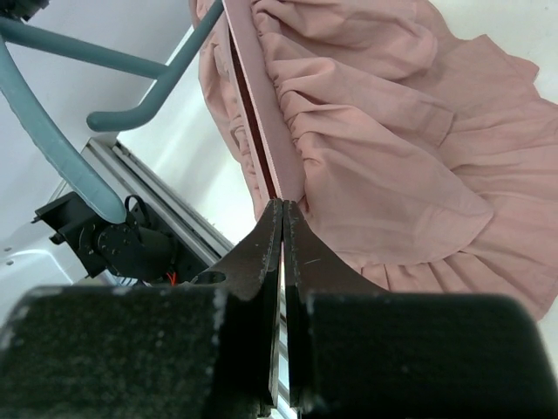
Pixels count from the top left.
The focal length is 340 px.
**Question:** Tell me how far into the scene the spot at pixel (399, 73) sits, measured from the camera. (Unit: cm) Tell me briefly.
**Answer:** About 34.6 cm.

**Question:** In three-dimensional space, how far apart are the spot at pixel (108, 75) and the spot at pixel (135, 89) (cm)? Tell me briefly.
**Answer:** Close to 4.9 cm.

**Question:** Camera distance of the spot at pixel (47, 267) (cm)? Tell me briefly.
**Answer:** Close to 31.6 cm.

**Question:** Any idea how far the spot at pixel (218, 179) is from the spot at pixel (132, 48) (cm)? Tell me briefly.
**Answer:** Estimated: 27.9 cm.

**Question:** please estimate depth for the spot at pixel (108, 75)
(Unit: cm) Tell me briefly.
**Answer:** 55.9 cm or so.

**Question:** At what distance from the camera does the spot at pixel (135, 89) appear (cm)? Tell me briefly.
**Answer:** Estimated at 59.9 cm.

